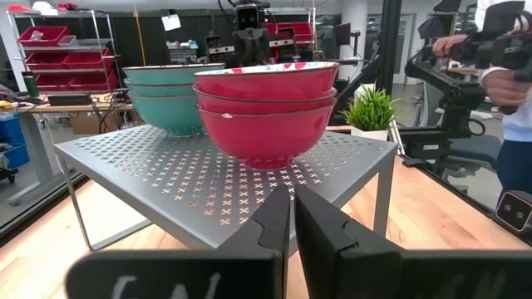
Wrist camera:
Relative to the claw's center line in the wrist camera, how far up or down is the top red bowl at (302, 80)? Up by 0.040m
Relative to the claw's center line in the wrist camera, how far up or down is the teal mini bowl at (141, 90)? Up by 0.021m
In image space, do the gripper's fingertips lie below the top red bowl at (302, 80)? Yes
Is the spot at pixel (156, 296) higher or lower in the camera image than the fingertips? Lower
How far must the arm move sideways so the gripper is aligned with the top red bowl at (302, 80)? Right by 0.011m
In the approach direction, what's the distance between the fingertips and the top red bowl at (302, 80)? 0.080m
